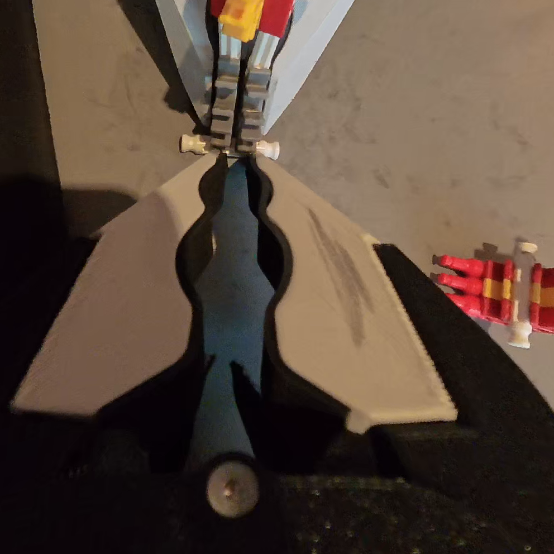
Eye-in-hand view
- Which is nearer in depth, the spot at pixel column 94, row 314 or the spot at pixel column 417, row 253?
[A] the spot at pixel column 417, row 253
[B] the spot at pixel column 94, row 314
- B
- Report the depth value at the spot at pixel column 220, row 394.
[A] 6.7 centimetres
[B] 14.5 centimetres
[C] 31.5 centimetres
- B
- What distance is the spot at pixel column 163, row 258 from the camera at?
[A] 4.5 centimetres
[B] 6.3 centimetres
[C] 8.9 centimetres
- C
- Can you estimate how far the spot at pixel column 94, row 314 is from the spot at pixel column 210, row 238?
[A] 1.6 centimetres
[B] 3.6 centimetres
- B
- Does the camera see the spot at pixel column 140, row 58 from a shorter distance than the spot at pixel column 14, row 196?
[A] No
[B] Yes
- A
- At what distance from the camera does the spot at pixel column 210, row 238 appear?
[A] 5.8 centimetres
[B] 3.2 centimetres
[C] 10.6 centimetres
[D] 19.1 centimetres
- C
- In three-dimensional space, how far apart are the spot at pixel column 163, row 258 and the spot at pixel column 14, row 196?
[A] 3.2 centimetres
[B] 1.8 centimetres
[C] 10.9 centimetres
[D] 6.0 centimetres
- D
